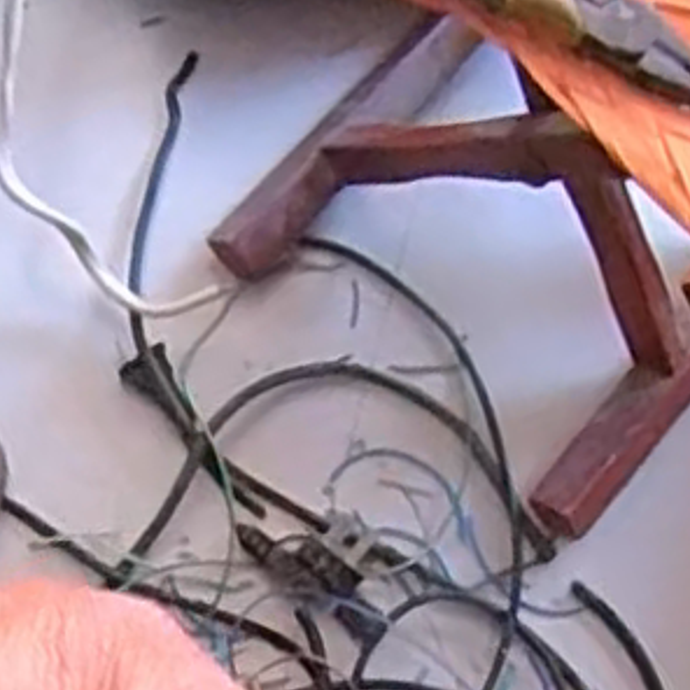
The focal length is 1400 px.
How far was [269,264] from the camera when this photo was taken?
76.5 cm

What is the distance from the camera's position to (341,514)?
0.714 metres

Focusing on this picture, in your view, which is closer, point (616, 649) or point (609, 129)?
point (609, 129)

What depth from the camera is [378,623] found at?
0.692 m

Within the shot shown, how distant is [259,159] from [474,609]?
28.0 centimetres

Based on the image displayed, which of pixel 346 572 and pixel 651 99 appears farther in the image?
pixel 346 572

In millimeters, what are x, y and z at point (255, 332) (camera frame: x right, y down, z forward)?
(-49, -7, 760)

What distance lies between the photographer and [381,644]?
69.2 centimetres

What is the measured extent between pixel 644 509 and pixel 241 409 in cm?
21.7

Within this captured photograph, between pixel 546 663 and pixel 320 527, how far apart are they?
0.131 metres

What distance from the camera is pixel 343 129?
767 millimetres

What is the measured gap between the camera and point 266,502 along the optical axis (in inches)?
28.39

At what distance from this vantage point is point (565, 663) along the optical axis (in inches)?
27.83

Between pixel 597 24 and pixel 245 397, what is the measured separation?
30.6 centimetres

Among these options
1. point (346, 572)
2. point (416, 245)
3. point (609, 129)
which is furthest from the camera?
point (416, 245)

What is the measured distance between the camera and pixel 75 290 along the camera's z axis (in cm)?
78.2

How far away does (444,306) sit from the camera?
0.775 m

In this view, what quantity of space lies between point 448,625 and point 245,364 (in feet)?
0.568

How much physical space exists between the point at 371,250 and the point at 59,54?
21.5 cm

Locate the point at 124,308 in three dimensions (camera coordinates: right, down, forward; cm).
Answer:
(-12.0, -2.0, 75.5)

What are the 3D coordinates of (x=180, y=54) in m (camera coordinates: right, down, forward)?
(-0.096, -0.169, 0.815)

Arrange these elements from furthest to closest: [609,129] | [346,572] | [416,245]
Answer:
[416,245]
[346,572]
[609,129]
